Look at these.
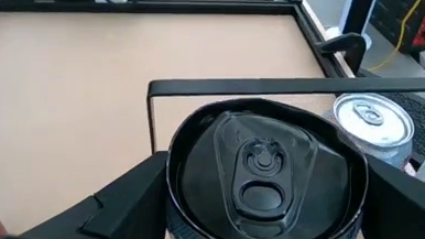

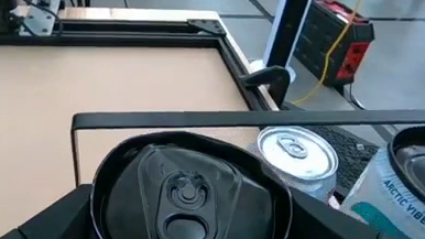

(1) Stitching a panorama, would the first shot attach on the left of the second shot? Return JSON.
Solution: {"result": "yes"}
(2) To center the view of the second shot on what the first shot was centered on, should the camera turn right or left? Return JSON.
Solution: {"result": "left"}
